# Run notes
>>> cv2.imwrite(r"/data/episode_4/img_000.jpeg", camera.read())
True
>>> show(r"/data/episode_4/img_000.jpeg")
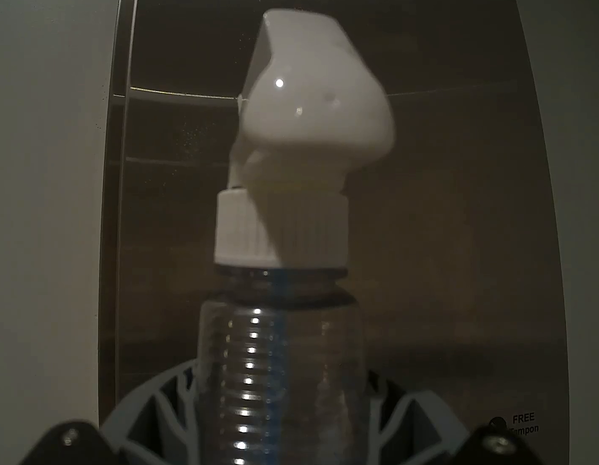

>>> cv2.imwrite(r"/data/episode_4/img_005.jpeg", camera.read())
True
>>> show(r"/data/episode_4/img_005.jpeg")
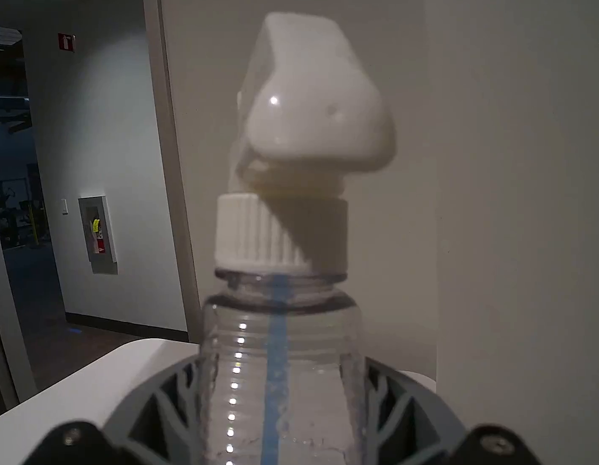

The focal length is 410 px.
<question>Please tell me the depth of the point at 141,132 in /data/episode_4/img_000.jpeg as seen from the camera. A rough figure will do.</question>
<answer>231 millimeters</answer>
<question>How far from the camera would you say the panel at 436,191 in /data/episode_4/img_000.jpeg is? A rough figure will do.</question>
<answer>274 millimeters</answer>
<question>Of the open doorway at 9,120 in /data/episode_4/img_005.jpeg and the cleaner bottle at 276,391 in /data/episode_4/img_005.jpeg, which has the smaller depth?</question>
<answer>the cleaner bottle</answer>
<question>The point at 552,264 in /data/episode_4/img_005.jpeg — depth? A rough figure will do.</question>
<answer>220 millimeters</answer>
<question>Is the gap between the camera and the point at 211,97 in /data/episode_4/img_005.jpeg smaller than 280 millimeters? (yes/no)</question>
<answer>no</answer>
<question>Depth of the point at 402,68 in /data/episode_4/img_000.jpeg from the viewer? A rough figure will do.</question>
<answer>284 millimeters</answer>
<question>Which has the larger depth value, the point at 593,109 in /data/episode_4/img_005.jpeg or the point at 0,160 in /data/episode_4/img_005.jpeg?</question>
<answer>the point at 0,160 in /data/episode_4/img_005.jpeg</answer>
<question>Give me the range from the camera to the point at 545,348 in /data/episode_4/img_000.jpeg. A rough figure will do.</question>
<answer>277 millimeters</answer>
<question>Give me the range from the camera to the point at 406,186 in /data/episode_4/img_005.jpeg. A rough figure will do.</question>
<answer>508 millimeters</answer>
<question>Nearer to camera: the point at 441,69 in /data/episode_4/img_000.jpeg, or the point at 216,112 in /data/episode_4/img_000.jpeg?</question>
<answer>the point at 216,112 in /data/episode_4/img_000.jpeg</answer>
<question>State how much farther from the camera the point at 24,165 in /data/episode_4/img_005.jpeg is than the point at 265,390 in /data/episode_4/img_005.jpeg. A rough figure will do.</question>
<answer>3666 millimeters</answer>
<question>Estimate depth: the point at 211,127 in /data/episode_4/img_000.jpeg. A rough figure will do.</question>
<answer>242 millimeters</answer>
